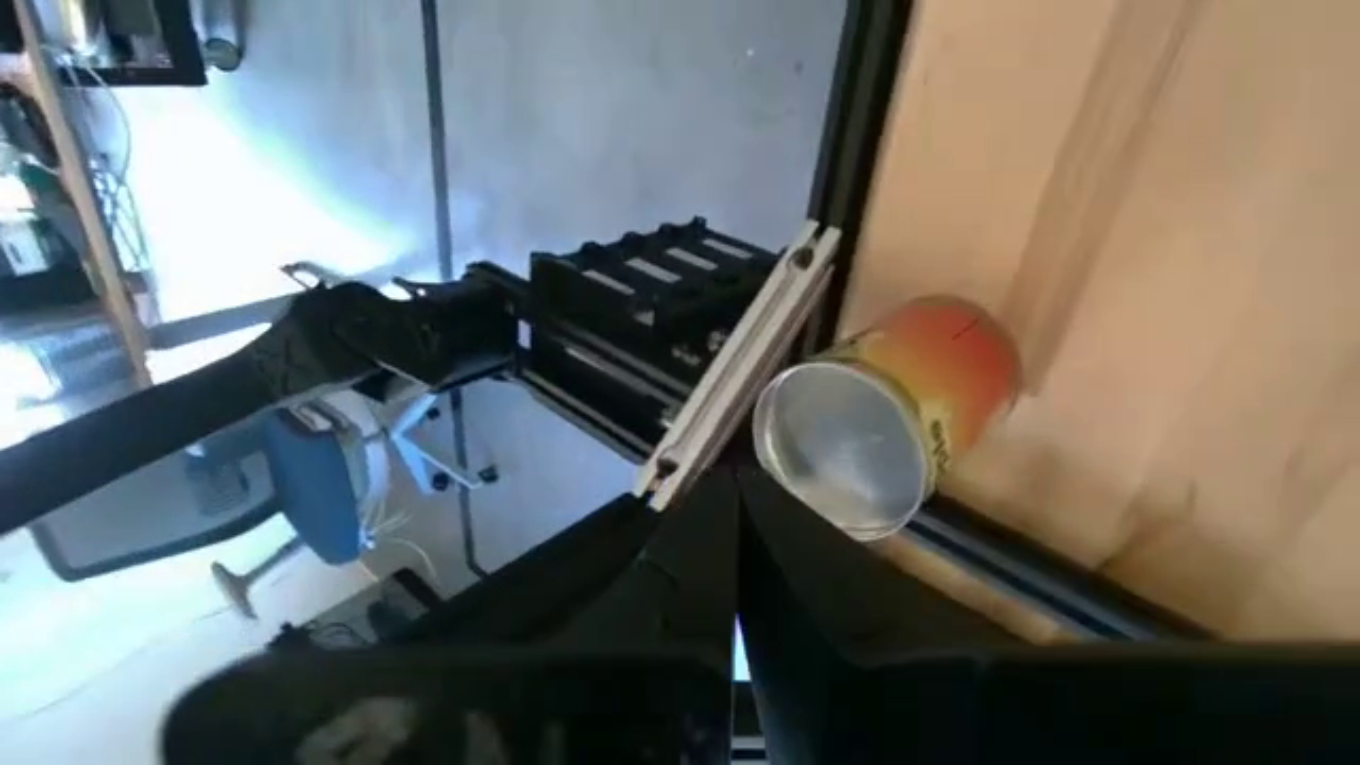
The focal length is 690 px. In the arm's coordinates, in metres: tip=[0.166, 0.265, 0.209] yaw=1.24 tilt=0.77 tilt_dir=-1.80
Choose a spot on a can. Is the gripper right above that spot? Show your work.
Can: pixel (876, 413)
Where the gripper would land: (1110, 258)
Error right in the image ~ -0.034 m
Error up in the image ~ -0.039 m
Image right, in the arm's axes = (cos(yaw), sin(yaw)) = (cos(1.24), sin(1.24)) = (0.325, 0.946)
Image up, in the arm's axes = (-sin(yaw), cos(yaw)) = (-0.946, 0.325)
Move = error right * image right + error up * image up = -0.034 * (0.325, 0.946) + (-0.039) * (-0.946, 0.325) = (0.026, -0.045) m
New position = tip + move = (0.166, 0.265) + (0.026, -0.045) = (0.192, 0.220) m
Distance to move = sqrt(0.026**2 + (-0.045)**2) = 0.052 m
Lined up (within 0.02 m)? 0.052 >= 0.02, so no
